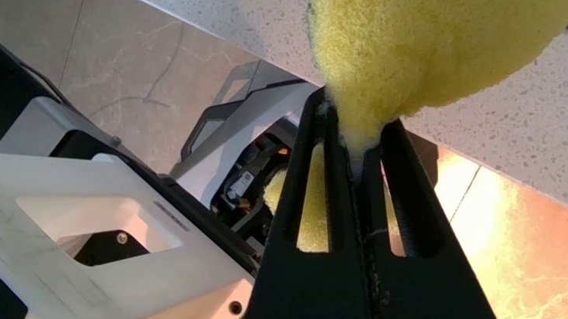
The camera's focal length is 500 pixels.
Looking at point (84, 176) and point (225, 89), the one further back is point (225, 89).
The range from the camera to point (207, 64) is fifty-five inches.
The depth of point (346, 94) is five inches.
